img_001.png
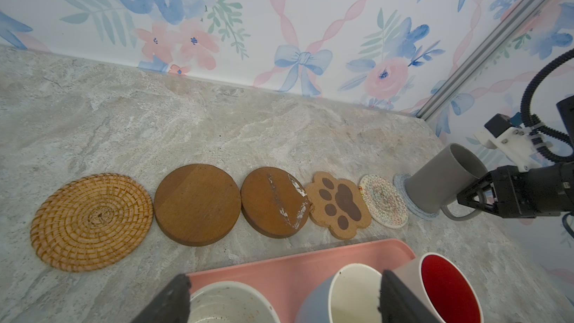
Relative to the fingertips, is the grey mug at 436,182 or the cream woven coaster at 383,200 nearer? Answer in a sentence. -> The cream woven coaster is closer.
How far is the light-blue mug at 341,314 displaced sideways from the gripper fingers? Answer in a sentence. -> It comes to 6.7 cm to the right.
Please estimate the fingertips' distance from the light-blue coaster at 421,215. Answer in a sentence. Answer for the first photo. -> That's about 44.7 cm.
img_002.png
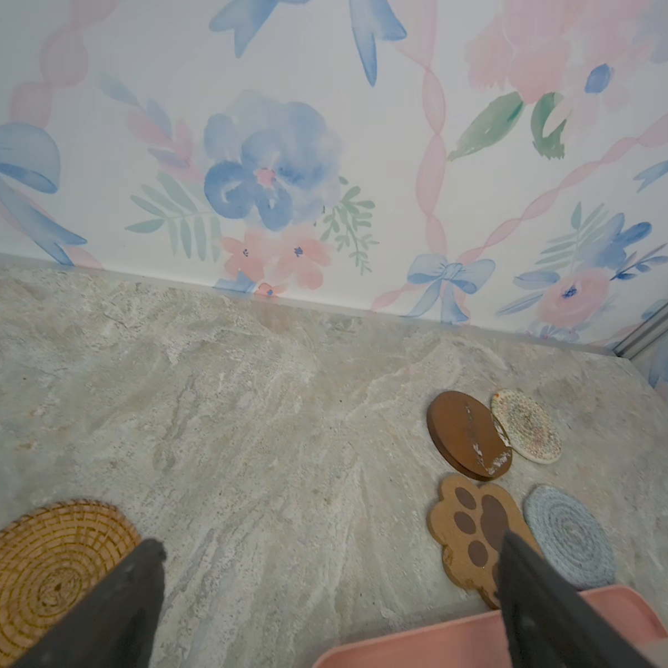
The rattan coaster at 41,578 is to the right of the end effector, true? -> Nope.
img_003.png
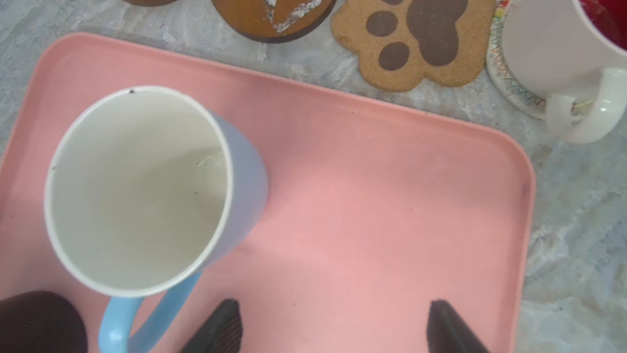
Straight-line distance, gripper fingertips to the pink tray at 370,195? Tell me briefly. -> 14.4 cm from the fingertips.
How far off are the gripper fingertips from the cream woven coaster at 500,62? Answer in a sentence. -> The gap is 22.2 cm.
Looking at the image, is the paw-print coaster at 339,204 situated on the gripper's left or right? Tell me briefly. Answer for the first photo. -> Right, that's it.
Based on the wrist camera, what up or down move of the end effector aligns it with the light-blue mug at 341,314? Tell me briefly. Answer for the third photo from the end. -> Should be 18.6 cm down.
